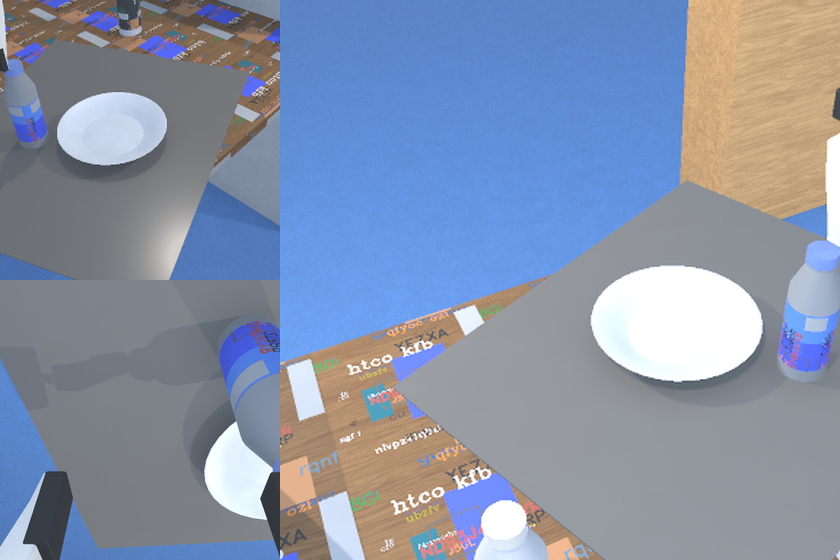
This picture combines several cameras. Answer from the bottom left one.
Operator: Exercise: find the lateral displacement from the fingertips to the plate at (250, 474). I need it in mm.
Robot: Right: 109 millimeters.
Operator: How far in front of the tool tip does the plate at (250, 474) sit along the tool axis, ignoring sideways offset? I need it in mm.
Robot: 148 millimeters.
